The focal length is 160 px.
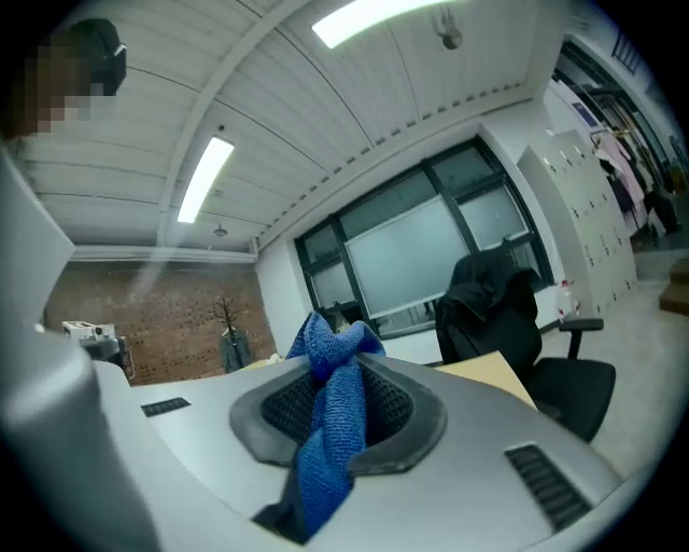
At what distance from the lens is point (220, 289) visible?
263.7 centimetres

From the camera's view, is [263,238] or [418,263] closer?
[418,263]

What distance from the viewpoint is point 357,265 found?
8.621ft

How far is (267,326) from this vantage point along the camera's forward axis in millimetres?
3196

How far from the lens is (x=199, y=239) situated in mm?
2411

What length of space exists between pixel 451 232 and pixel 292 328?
10.039 ft

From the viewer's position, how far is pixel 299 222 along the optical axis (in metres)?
2.738

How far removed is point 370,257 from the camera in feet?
8.287

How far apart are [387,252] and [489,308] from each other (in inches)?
74.77

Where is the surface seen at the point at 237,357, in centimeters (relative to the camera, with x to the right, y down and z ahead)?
(-173.2, 138.5, 224.1)

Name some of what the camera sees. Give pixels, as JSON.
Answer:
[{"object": "cloth", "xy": [331, 415]}]

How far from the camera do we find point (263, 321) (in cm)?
315.6

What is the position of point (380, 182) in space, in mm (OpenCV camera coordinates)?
(599, -1423, 2324)

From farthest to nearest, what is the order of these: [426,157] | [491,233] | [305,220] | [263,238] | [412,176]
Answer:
[263,238] → [305,220] → [412,176] → [426,157] → [491,233]

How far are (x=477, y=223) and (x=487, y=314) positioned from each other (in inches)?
71.88

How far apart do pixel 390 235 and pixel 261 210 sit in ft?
7.035

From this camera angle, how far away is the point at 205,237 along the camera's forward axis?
2434mm

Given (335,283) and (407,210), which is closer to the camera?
(407,210)
